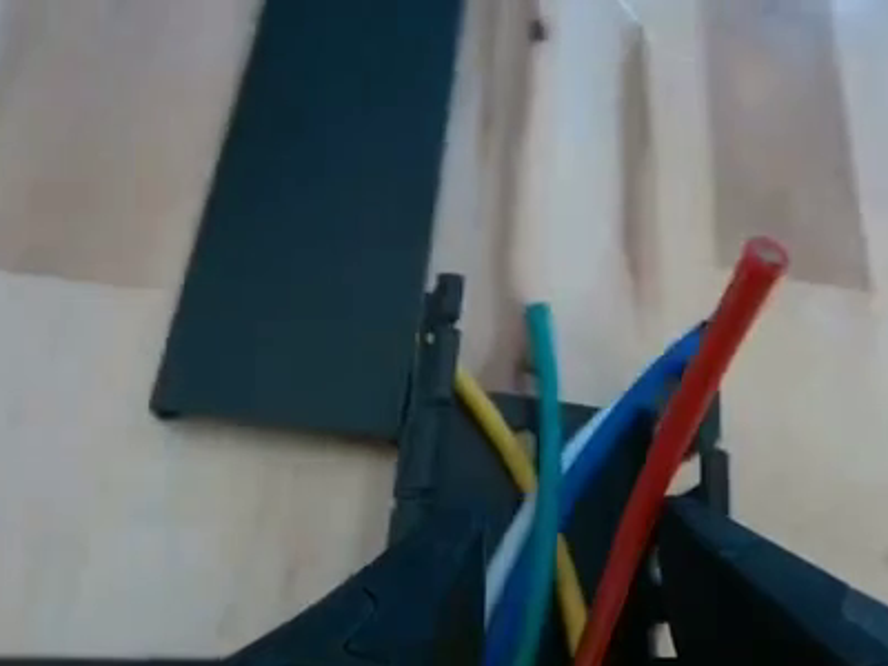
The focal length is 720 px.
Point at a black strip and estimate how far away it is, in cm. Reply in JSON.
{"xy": [289, 351], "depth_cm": 14.8}
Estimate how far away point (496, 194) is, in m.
0.172
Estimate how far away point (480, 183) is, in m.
0.173
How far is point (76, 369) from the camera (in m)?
0.142
